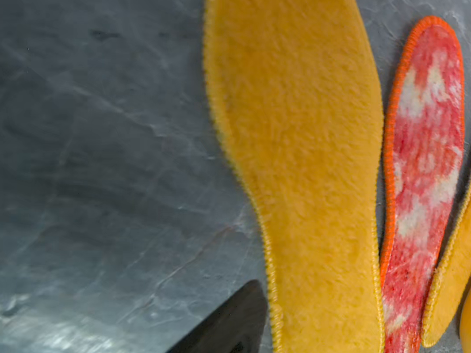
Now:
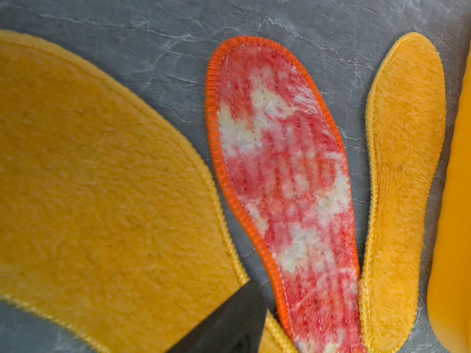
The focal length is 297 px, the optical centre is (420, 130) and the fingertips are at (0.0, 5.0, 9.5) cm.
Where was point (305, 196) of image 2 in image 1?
[429, 175]
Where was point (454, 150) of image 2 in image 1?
out of view
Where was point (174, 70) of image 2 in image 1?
[388, 21]
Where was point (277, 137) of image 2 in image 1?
[430, 114]
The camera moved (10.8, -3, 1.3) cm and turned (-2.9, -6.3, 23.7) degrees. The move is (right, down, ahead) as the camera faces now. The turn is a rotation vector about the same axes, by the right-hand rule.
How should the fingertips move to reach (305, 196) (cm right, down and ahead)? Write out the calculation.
Match in image 1: (429, 175)
Lens distortion: small
Corrected for the turn = (429, 175) rotated by (2.9, 6.3, -23.7) degrees = (475, 146)
Disparity in x = 475 − 305 = 170 px
Pixels from centre = 475 − 420 = 55 px
Depth = (focal length × move right − pixels from centre × move ahead) ÷ disparity = (297 × 10.8 − 55 × 1.3) ÷ 170 = (3207.6 − 71.5) ÷ 170 = 3136.1 ÷ 170 = 18.4 cm
Right of the camera ≈ -7.2 cm
Down from the camera ≈ 3.9 cm
Offset = (right, down, depth) − fingertips = (-7.2, 3.9, 18.4) − (0.0, 5.0, 9.5) = (-7.2, -1.1, 8.9) cm
Between the fingers? no
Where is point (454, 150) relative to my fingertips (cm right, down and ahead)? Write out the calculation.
Match in image 1: out of view, so can't triangulate
Depth ≈ 26.0 cm
Right of the camera = (x − centre x) × depth ÷ focal length = (454 − 420) × 26.0 ÷ 297 = 3.0 cm
Down from the camera = (y − centre y) × depth ÷ focal length = (150 − 130) × 26.0 ÷ 297 = 1.8 cm
Offset = (right, down, depth) − fingertips = (3.0, 1.8, 26.0) − (0.0, 5.0, 9.5) = (3.0, -3.2, 16.5) cm
Between the fingers? no
